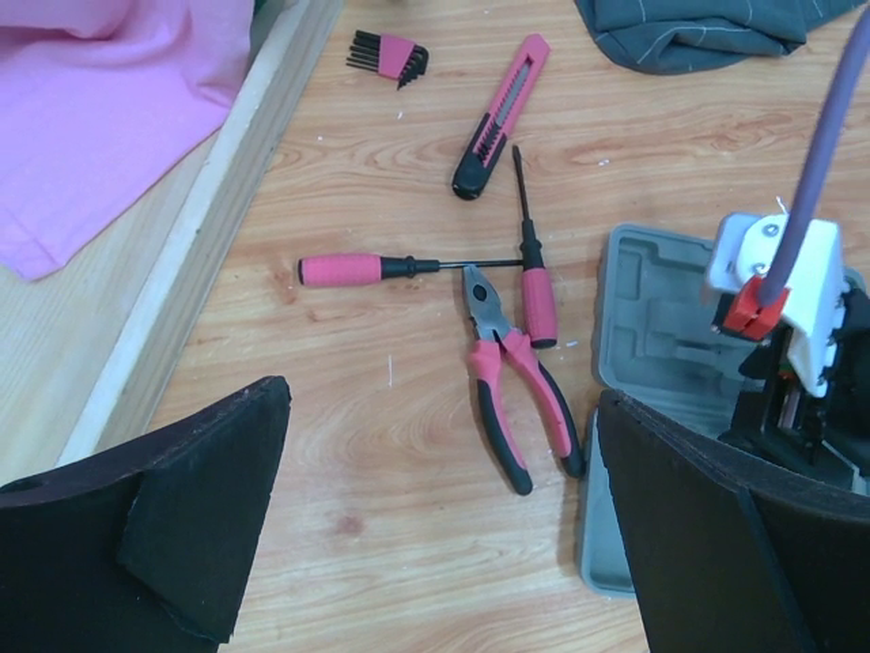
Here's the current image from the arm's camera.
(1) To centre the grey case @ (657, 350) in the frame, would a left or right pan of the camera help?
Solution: Right
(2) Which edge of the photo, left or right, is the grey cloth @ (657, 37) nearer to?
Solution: Right
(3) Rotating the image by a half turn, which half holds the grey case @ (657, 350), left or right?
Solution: Left
